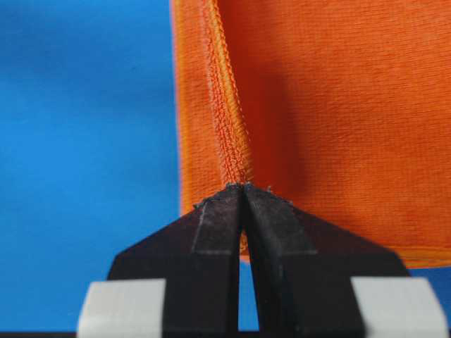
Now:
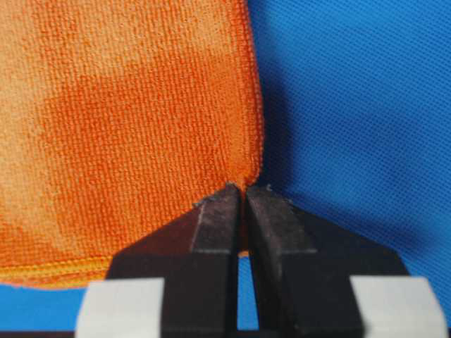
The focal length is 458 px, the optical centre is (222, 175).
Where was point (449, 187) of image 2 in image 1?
out of view
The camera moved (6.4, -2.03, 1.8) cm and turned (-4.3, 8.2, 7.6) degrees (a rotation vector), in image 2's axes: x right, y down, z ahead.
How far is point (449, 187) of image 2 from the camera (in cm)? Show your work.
Same point in image 1: out of view, so can't triangulate
Depth by eye ≈ 15.6 cm
